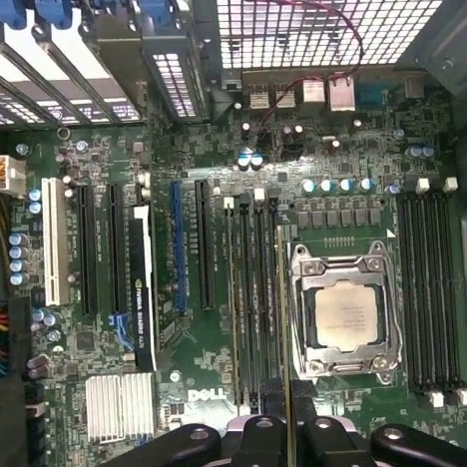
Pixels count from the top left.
Suppose a pointer is wrongly resting on the finned silver heatsink instead of the CPU socket. To fix it, should it slide left or right in the picture?
(A) right
(B) left
A
Discarding the one that sits higher in the picture, which of the finned silver heatsink or the CPU socket is kept?
(A) the finned silver heatsink
(B) the CPU socket
A
If you walked around to the far side and faced the camera, would the finned silver heatsink be on your right or left relative to the CPU socket?
(A) right
(B) left
A
